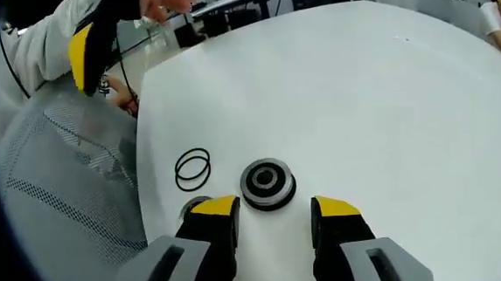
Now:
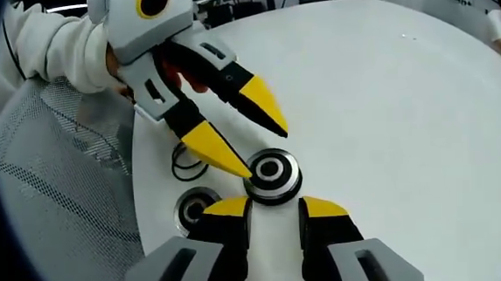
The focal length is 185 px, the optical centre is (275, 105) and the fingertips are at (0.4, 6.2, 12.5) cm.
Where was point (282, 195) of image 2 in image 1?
[277, 202]
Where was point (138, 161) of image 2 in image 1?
[143, 174]
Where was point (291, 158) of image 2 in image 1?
[285, 167]
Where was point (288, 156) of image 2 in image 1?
[282, 166]
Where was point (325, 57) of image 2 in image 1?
[318, 64]
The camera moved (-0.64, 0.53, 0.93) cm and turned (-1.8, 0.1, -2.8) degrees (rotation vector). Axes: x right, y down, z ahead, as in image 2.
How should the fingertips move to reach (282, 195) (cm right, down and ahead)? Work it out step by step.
Match in image 1: (277, 202)
Lens distortion: small
With the camera's turn undone = (277, 202) rotated by (1.8, -0.1, 2.8) degrees = (272, 195)
Parallax in x = 272 - 282 = -10 px
Pixels from centre = 272 - 275 = -3 px
Depth = (focal length * move right - pixels from centre * move ahead) / parallax = (185 * (-0.64) - (-3) * 0.93) / (-10) = (-118.4 - (-2.79)) / (-10) = -115.61 / (-10) = 11.6 cm
Right of the camera ≈ 0.4 cm
Down from the camera ≈ 6.2 cm
From the fingertips = (right, down, depth) - fingertips = (0.4, 6.2, 11.6) - (0.4, 6.2, 12.5) = (0.0, 0.0, -0.9) cm
Is that point where the fingertips would close? yes
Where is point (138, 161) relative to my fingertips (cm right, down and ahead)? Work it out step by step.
Match in image 1: (143, 174)
Lens distortion: too large to triangulate
Estimated depth ≈ 16.3 cm
Right of the camera ≈ -15.8 cm
Down from the camera ≈ 6.5 cm
From the fingertips = (right, down, depth) - fingertips = (-15.8, 6.5, 16.3) - (0.4, 6.2, 12.5) = (-16.2, 0.3, 3.8) cm
Is that point where the fingertips would close? no
